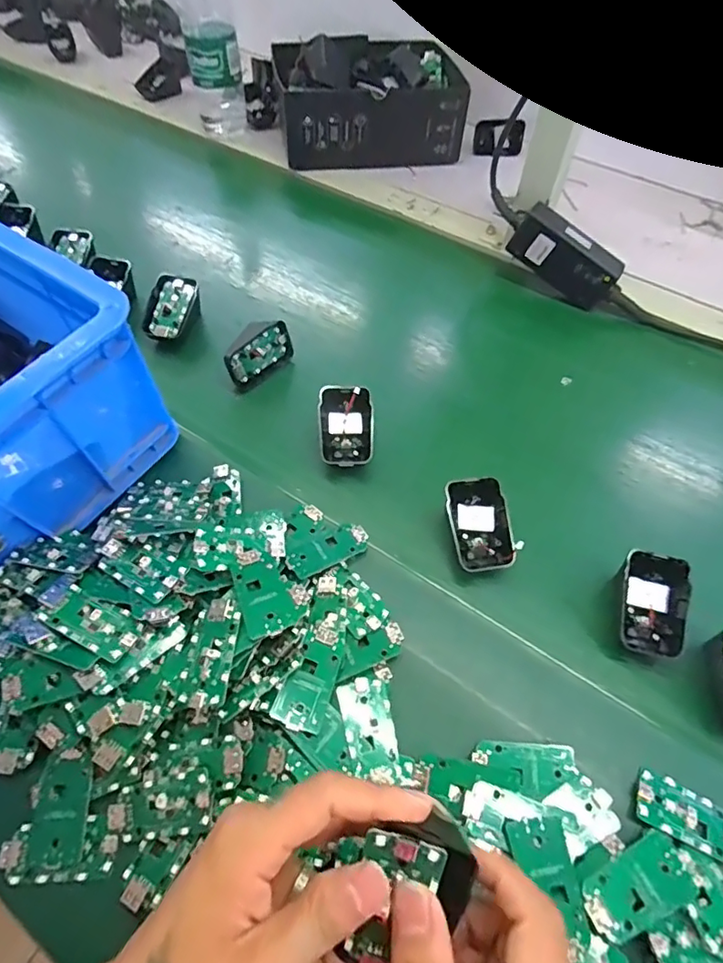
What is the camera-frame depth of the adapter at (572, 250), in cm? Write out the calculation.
Edge pixels: (518, 225), (609, 293)
Physical size across the view ≈ 11.9 cm
Size in the image = √((609 - 518)² + (293 - 225)²) = 114 px
Focal length ≈ 530 px
Distance = focal length × physical size / size in the image = 530 × 11.9 / 114 = 55.3 cm
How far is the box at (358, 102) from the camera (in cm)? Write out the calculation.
Edge pixels: (277, 98), (470, 98)
Physical size across the view ≈ 26.5 cm
Size in the image = 470 - 277 = 193 px
Distance = focal length × physical size / size in the image = 530 × 26.5 / 193 = 72.8 cm
